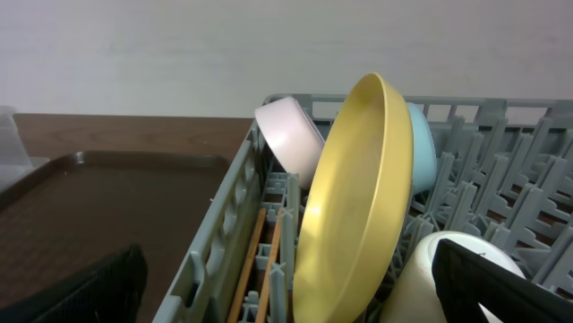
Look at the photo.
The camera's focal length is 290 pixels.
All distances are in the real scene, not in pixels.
dist the point at (370, 77) to the point at (455, 226)?
Answer: approx. 18.3 cm
Estimate the real-world distance between the point at (235, 249) and the point at (360, 168).
Answer: approx. 13.0 cm
Let me know the depth of the point at (370, 77).
Answer: approx. 19.8 cm
How far is the point at (181, 289) away from the point at (557, 258)?
Answer: approx. 27.8 cm
Do you think the point at (181, 289) or the point at (235, 249) is closer to the camera?
Answer: the point at (181, 289)
Give me the depth of the point at (557, 258).
Answer: approx. 22.3 cm
How far away from the viewer does the point at (455, 226) sit?
Answer: approx. 28.1 cm
In this picture, how far from the camera is the point at (360, 168)?
Answer: approx. 25.3 cm
